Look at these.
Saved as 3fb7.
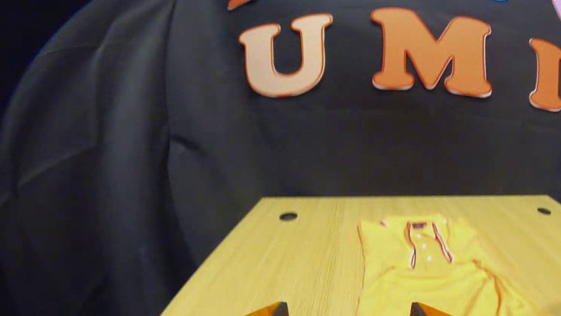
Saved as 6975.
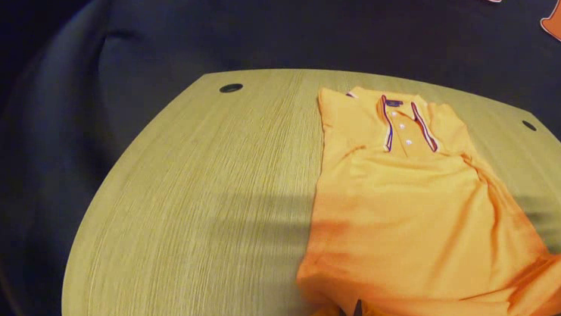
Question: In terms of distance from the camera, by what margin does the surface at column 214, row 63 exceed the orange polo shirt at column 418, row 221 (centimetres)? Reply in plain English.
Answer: From the camera, the surface at column 214, row 63 is more distant than the orange polo shirt at column 418, row 221 by 40.4 cm.

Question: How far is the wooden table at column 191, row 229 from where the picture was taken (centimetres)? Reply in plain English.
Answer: From where the picture was taken, the wooden table at column 191, row 229 is about 24.8 cm away.

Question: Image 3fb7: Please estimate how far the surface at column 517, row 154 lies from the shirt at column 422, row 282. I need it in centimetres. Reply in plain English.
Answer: The vector from the surface at column 517, row 154 to the shirt at column 422, row 282 has a length of 60.8 cm.

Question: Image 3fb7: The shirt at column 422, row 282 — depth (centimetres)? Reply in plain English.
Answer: Seen from the camera, the shirt at column 422, row 282 lies at a depth of 29.4 cm.

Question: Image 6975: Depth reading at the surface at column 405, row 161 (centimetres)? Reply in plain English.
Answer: The camera's distance to the surface at column 405, row 161 comes out to 30.0 cm.

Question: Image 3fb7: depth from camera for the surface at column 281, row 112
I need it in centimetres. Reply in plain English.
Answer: The distance between the lens and the surface at column 281, row 112 is 74.9 cm.

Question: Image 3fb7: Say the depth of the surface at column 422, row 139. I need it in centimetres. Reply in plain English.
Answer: The distance from the camera to the surface at column 422, row 139 is 63.6 cm.

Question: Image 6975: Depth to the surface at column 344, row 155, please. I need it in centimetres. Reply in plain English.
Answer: The surface at column 344, row 155 appears at a camera distance of 32.1 cm.

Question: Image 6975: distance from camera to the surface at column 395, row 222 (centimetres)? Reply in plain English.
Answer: The depth of the surface at column 395, row 222 is 22.7 cm.

